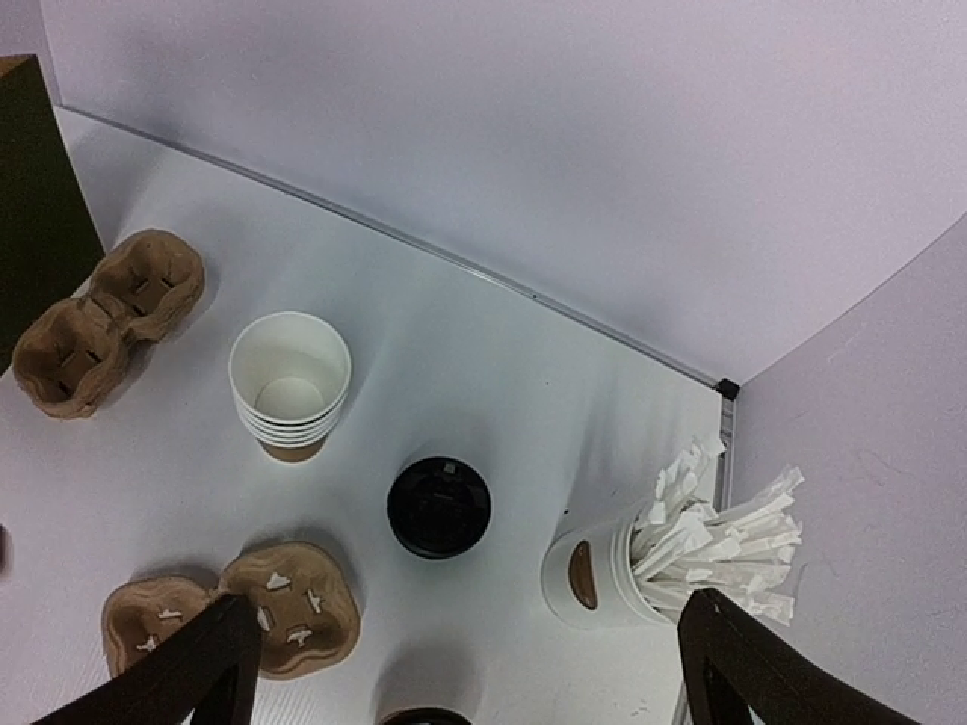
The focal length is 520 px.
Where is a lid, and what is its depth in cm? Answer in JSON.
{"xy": [438, 506], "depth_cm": 43.4}
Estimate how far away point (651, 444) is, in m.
0.579
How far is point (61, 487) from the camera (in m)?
0.369
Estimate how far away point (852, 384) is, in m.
0.458
